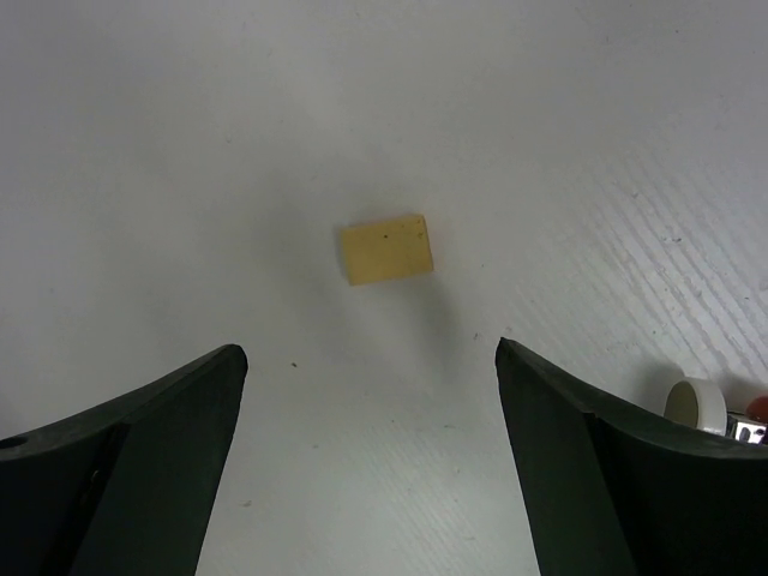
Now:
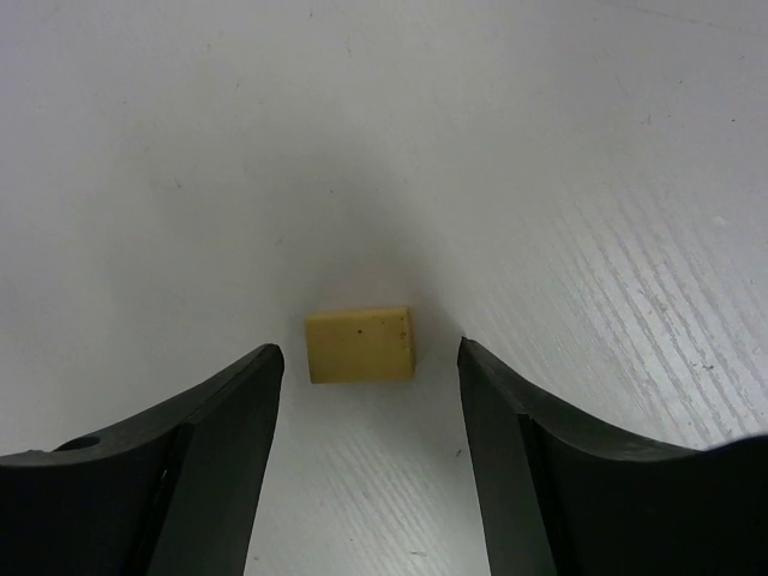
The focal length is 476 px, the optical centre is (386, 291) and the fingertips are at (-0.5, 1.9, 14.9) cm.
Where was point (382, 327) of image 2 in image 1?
[403, 230]
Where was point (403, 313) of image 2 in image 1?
[419, 217]
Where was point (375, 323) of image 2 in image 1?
[396, 227]
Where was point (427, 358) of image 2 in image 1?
[443, 256]
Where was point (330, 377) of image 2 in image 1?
[363, 278]
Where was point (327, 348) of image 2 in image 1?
[358, 253]
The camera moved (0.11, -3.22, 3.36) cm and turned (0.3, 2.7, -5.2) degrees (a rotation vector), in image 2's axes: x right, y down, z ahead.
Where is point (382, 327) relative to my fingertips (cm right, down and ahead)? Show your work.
Same point in image 1: (403, 230)
Lens distortion: small
Corrected for the turn = (403, 230) rotated by (-0.3, -2.7, 5.2) degrees = (386, 233)
Disparity in y = 233 - 327 = -94 px
Pixels from centre = 233 - 291 = -58 px
Depth = (focal length × move down - pixels from centre × move ahead) / disparity = (476 × (-3.22) - (-58) × 3.36) / (-94) = (-1532.72 - (-194.88)) / (-94) = -1337.84 / (-94) = 14.2 cm
Right of the camera = (x - centre x) × depth / focal length = (382 - 386) × 14.2 / 476 = -0.1 cm
Down from the camera = (y - centre y) × depth / focal length = (327 - 291) × 14.2 / 476 = 1.1 cm
From the fingertips = (right, down, depth) - fingertips = (-0.1, 1.1, 14.2) - (-0.5, 1.9, 14.9) = (0.4, -0.8, -0.7) cm
Is that point where the fingertips would close? yes
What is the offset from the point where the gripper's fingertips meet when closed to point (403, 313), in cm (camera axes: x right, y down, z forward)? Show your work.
Same point in image 1: (419, 217)
Lens distortion: small
Corrected for the turn = (419, 217) rotated by (-0.3, -2.7, 5.2) degrees = (403, 222)
Disparity in y = 222 - 313 = -91 px
Pixels from centre = 222 - 291 = -69 px
Depth = (focal length × move down - pixels from centre × move ahead) / disparity = (476 × (-3.22) - (-69) × 3.36) / (-91) = (-1532.72 - (-231.84)) / (-91) = -1300.88 / (-91) = 14.3 cm
Right of the camera = (x - centre x) × depth / focal length = (403 - 386) × 14.3 / 476 = 0.5 cm
Down from the camera = (y - centre y) × depth / focal length = (313 - 291) × 14.3 / 476 = 0.7 cm
From the fingertips = (right, down, depth) - fingertips = (0.5, 0.7, 14.3) - (-0.5, 1.9, 14.9) = (1.0, -1.2, -0.6) cm
Is that point where the fingertips would close? maybe
